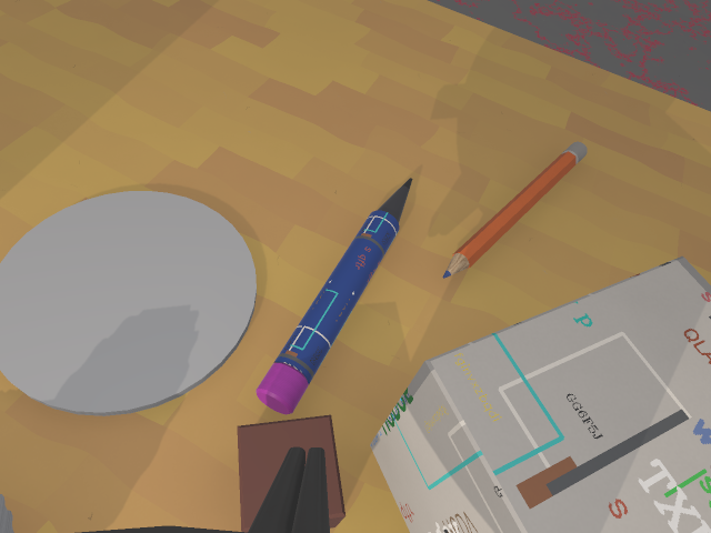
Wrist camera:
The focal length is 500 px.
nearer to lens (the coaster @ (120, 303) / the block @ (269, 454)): block
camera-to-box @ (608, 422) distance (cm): 11
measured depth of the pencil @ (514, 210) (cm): 25
